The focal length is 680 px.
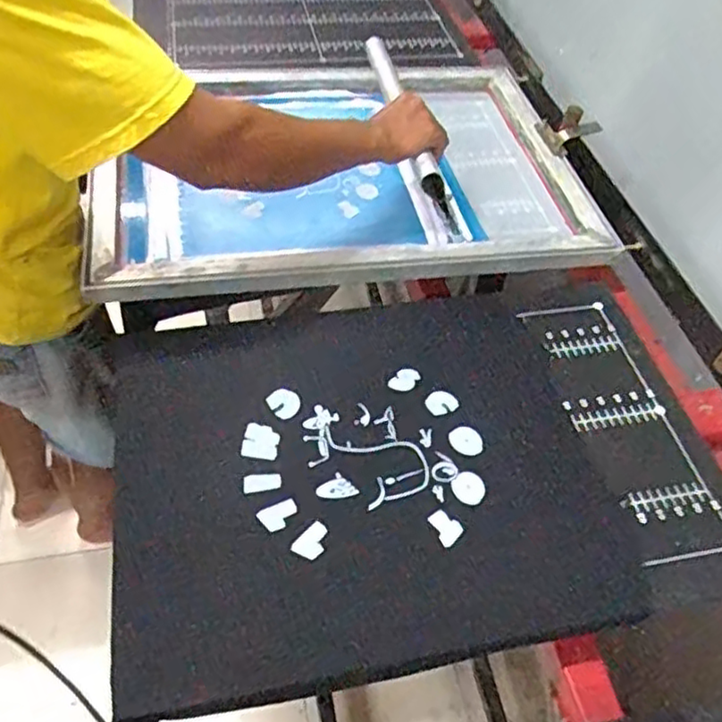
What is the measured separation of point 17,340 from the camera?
83.4cm

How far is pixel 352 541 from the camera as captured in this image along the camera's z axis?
0.630m

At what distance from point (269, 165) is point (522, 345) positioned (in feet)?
1.165

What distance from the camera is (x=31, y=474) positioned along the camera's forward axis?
1.559 meters

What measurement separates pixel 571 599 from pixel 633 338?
0.355 m

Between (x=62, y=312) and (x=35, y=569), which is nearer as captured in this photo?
(x=62, y=312)

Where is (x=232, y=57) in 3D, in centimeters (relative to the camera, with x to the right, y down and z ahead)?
(-23.4, -55.4, 124.2)

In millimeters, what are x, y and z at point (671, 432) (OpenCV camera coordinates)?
(340, 78, 743)

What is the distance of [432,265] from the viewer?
0.865 meters

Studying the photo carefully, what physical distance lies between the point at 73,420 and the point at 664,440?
759 mm

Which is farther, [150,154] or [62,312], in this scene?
[62,312]

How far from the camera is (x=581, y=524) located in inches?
25.59

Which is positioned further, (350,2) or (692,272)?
(350,2)

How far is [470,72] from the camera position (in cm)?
120.4

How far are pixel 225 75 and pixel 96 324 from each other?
0.512 m

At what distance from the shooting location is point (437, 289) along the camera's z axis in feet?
2.796

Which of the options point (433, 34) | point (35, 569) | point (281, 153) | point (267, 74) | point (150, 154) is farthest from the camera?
point (35, 569)

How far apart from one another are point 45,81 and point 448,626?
57.1cm

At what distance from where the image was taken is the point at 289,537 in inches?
24.83

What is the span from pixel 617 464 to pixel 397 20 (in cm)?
107.5

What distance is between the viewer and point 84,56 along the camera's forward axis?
548 millimetres

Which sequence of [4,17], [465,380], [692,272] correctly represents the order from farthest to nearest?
[692,272] > [465,380] > [4,17]

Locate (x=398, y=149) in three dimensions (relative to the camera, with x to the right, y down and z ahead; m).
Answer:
(0.046, -0.254, 0.818)
